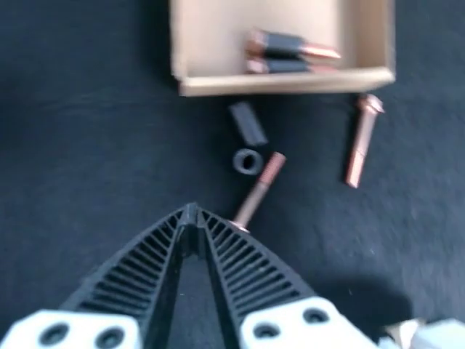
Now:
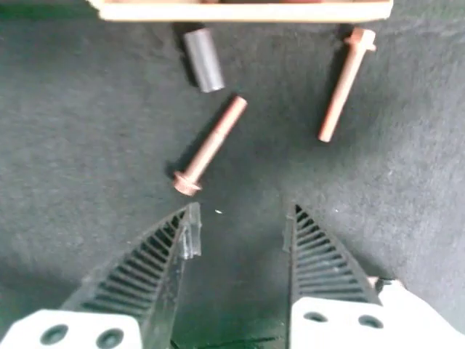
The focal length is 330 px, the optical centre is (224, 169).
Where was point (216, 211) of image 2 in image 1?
hidden
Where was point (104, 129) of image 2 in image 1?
[167, 186]
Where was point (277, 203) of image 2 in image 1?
[318, 246]
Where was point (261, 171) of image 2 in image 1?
[301, 217]
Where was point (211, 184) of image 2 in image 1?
[256, 230]
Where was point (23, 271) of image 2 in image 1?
hidden
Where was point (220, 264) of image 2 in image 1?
hidden
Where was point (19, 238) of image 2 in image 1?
hidden
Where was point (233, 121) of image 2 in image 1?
[274, 172]
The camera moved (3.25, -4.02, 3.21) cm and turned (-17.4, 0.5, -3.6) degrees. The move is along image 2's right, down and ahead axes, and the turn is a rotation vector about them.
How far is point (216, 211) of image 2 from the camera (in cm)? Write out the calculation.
In image 1: hidden, so can't triangulate
Depth ≈ 23.7 cm
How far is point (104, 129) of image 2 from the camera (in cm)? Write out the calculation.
In image 1: (167, 186)
Lens distortion: small
With the camera's turn undone = (167, 186) rotated by (17.4, -0.5, 3.6) degrees = (164, 80)
Disparity in x = 164 − 104 = 60 px
Pixels from centre = 164 − 224 = -60 px
Depth = (focal length × move right − pixels from centre × move ahead) / disparity = (330 × 3.25 − (-60) × 3.21) / 60 = (1072.5 − (-192.6)) / 60 = 1265.1 / 60 = 21.1 cm
